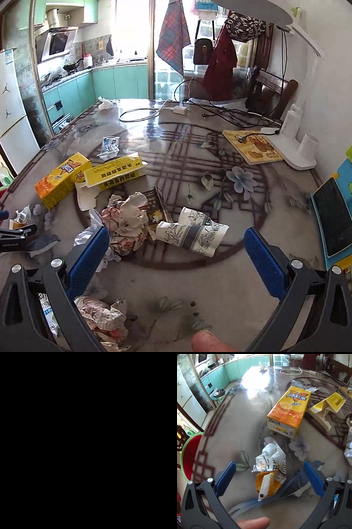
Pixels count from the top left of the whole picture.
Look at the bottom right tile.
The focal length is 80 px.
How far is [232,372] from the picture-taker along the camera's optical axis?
5.672 ft

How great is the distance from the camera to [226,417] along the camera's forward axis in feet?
0.653

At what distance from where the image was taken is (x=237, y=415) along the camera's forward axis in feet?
0.644

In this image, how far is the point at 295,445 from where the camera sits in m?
0.145

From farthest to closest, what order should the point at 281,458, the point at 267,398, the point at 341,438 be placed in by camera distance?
the point at 267,398 → the point at 341,438 → the point at 281,458

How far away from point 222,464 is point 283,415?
144 millimetres

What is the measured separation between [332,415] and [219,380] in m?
2.525

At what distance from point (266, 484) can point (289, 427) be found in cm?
8.8

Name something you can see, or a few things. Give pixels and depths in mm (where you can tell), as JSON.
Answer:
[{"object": "bench", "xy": [246, 418], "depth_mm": 187}, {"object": "orange carton", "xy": [288, 412], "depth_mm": 133}, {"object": "torn yellow box", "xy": [328, 406], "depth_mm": 126}, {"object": "red bin", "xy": [190, 456]}]

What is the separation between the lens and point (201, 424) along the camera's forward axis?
130.0 cm

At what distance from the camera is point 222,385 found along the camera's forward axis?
1.735 m

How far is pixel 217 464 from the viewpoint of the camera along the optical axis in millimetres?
146

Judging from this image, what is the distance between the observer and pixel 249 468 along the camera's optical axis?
0.449 ft

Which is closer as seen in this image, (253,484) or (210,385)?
(253,484)

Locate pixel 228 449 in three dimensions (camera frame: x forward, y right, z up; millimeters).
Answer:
(157, -72, -18)

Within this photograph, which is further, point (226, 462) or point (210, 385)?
point (210, 385)

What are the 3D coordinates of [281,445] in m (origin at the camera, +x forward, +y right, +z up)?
(0.149, 0.031, -0.007)

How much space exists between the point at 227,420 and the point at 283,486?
193mm
